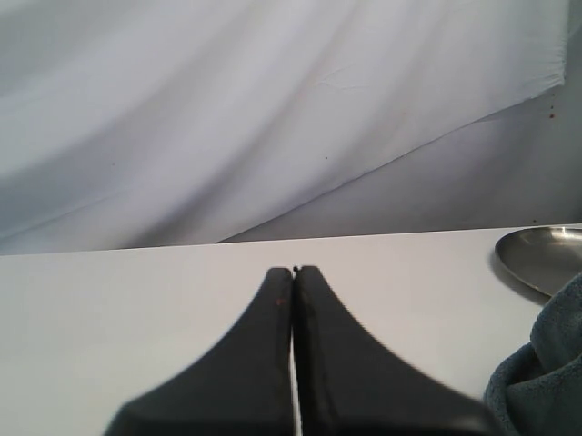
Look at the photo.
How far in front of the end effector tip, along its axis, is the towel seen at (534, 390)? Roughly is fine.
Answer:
About 0.08 m
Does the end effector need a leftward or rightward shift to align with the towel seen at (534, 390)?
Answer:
Right
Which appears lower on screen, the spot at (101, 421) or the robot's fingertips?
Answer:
The spot at (101, 421)
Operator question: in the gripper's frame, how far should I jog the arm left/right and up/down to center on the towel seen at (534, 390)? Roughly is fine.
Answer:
0.12 m to the right, then 0.10 m down
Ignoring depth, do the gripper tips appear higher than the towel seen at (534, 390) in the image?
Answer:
Yes
